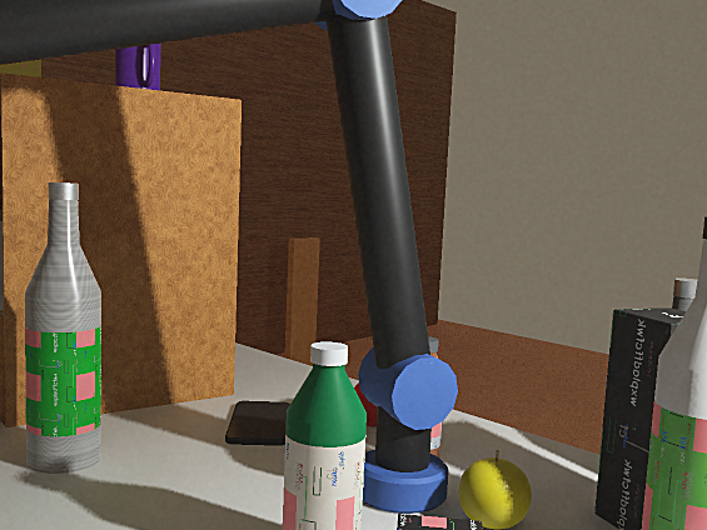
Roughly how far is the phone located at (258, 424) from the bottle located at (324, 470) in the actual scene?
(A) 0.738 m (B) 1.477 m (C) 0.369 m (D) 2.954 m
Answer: C
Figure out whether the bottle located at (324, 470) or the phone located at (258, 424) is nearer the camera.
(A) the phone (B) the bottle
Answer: B
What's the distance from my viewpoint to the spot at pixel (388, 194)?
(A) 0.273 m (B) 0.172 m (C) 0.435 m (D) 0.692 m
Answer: D
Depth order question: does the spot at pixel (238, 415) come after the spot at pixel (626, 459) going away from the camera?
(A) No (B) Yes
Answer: B
